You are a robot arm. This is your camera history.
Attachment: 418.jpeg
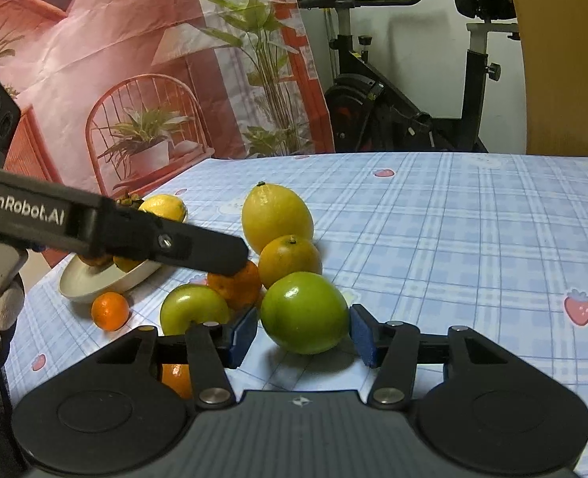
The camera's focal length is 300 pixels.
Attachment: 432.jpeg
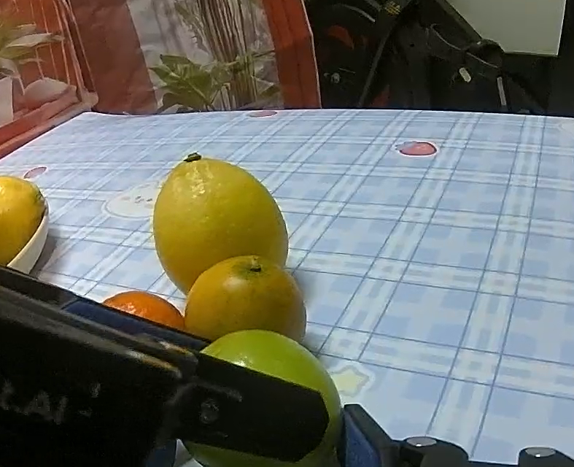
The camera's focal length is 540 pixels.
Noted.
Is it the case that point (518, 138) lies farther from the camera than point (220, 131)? no
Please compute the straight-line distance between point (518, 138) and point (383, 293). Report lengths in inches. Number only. 7.6
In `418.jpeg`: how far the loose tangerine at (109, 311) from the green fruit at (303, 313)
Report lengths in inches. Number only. 7.3
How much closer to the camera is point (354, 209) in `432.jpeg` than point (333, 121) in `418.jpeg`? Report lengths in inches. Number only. 38.3
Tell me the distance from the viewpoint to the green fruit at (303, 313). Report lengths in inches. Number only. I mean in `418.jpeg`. 5.2
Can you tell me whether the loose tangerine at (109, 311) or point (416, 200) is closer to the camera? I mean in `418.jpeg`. loose tangerine at (109, 311)
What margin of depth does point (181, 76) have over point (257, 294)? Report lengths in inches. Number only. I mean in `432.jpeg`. 34.7
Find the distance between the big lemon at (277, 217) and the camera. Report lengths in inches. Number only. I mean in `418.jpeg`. 8.7
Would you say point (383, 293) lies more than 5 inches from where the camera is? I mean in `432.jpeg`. yes
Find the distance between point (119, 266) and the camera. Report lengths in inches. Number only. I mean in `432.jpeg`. 11.6
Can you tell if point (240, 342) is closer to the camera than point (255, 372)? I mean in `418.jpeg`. yes
